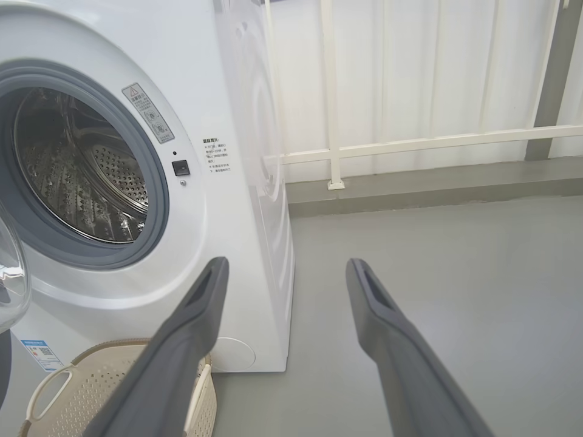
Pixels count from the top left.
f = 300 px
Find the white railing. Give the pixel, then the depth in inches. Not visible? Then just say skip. (436, 139), 46.8 in
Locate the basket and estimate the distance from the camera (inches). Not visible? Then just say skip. (91, 387), 21.4 in
